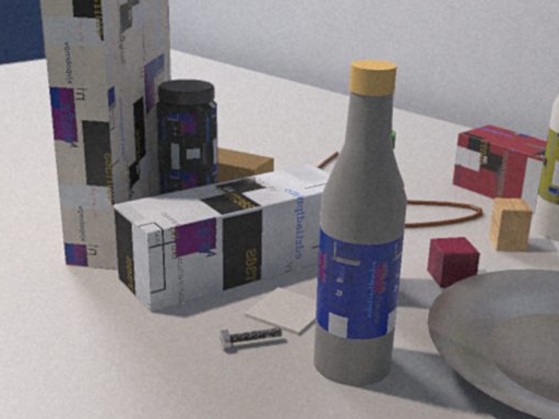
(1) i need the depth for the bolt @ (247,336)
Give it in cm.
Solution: 59.8
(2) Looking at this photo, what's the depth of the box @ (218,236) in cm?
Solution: 65.9
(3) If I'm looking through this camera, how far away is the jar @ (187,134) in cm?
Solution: 75.9
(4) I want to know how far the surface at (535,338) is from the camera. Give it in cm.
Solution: 61.4
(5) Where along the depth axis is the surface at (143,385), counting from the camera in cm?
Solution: 55.3
